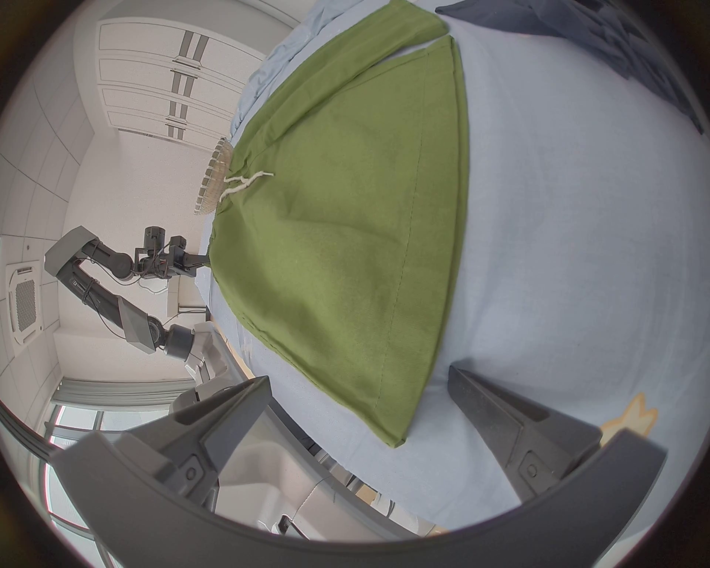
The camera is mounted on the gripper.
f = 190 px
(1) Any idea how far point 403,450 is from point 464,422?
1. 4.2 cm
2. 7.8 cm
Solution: 1. 4.2 cm
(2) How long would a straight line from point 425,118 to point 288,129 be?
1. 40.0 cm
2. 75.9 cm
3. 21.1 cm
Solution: 3. 21.1 cm
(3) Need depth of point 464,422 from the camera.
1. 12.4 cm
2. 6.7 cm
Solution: 2. 6.7 cm
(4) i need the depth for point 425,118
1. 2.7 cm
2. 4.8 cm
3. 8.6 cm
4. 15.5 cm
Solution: 3. 8.6 cm
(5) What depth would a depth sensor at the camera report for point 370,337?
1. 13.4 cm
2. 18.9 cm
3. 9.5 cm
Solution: 3. 9.5 cm
